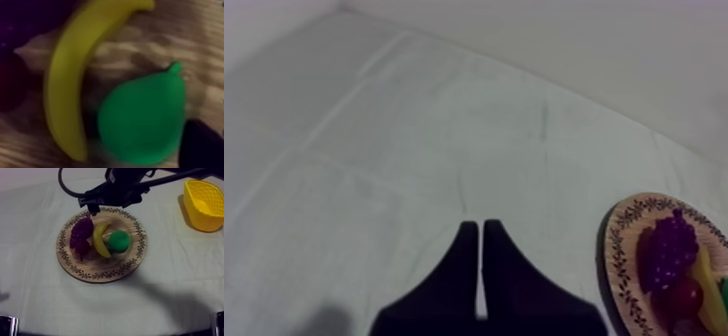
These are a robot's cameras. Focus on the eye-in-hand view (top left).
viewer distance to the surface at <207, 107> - 11.7 inches.
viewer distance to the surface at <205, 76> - 11.8 inches.
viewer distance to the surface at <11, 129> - 12.0 inches.
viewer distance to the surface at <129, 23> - 12.0 inches.
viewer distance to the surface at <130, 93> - 10.2 inches.
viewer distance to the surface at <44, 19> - 10.6 inches.
